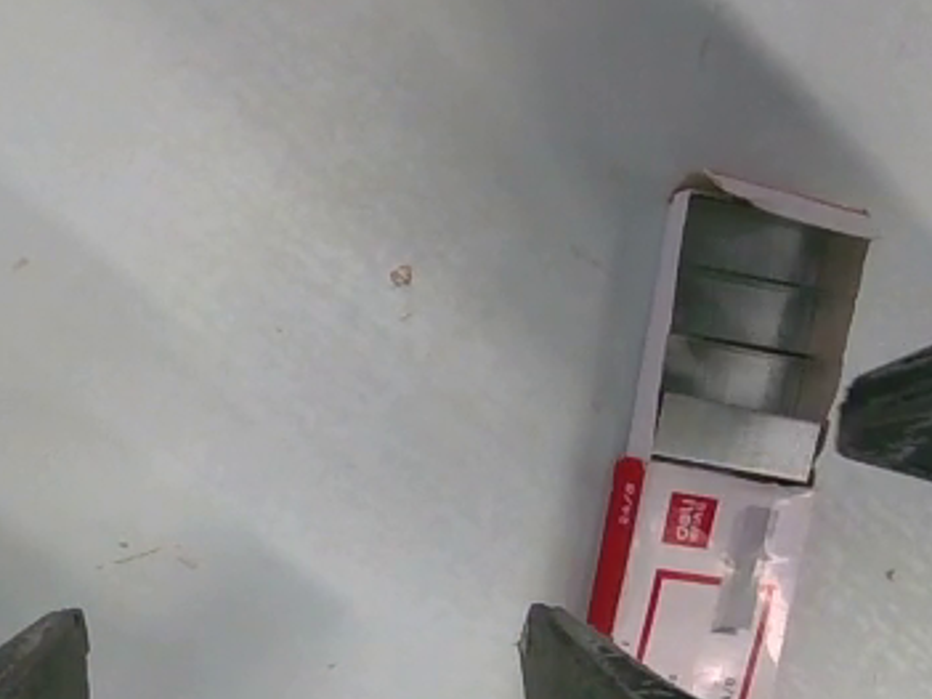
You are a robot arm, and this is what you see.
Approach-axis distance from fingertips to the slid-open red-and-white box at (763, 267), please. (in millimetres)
83mm
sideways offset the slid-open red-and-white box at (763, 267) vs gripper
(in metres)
Right 0.089m
